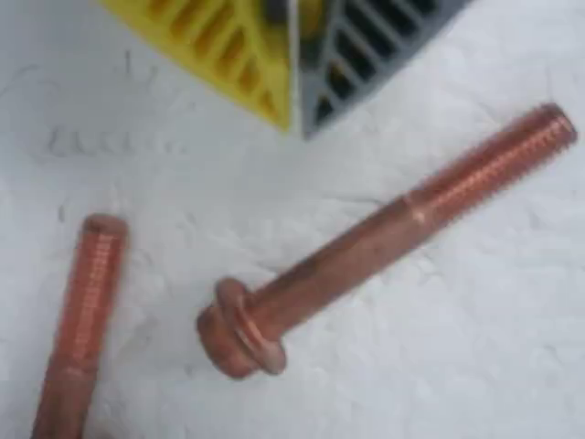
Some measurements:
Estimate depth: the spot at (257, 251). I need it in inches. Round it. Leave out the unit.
5

